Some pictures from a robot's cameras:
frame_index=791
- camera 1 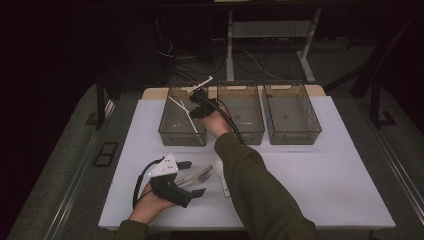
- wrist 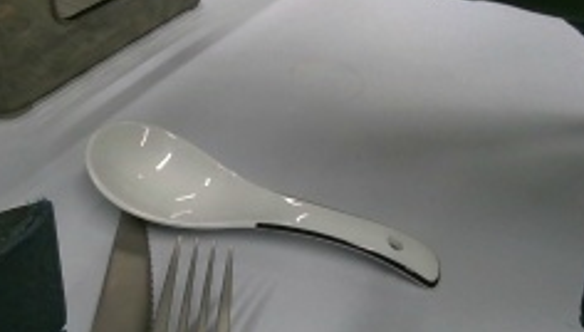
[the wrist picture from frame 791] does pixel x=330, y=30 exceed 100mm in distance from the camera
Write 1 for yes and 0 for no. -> 1
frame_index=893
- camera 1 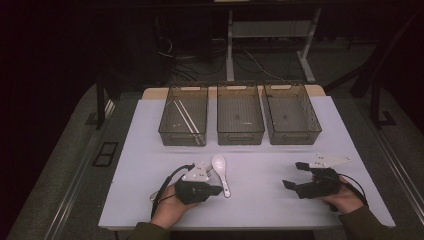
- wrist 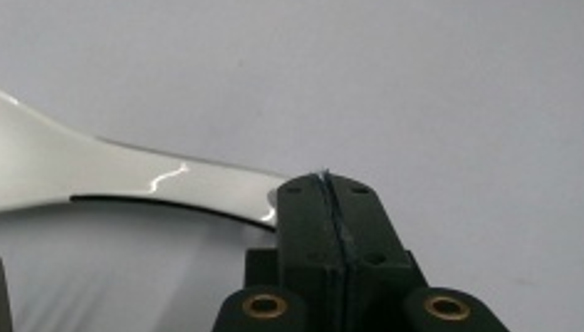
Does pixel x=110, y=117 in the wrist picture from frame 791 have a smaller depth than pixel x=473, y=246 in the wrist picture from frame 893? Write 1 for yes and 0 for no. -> 0
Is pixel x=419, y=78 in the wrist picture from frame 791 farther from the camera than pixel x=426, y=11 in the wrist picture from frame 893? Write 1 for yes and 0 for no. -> 1
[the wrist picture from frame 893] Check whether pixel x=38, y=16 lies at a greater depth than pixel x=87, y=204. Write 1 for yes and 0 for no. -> 1
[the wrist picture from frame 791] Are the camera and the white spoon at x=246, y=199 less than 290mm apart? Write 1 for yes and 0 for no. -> 1
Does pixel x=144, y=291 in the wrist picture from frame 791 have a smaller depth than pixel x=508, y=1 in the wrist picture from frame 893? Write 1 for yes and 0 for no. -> 1
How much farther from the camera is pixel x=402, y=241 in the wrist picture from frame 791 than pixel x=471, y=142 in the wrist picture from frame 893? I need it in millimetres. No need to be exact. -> 28
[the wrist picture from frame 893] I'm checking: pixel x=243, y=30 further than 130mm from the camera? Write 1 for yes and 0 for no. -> 1
